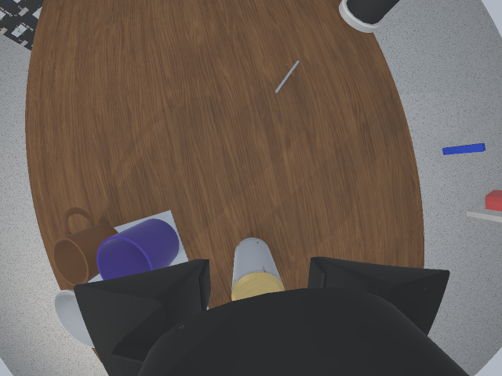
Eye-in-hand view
What's the along-axis gap between the gripper tips and the mug at (86,244) (mm)? 137 mm.
What is the forward (approach-axis) distance from the jaw tips to the driver bit (mm)? 227 mm.
Is the mug at (130,258) further left than the gripper is? Yes.
From fingertips to the can, what's the distance (mm)? 107 mm.
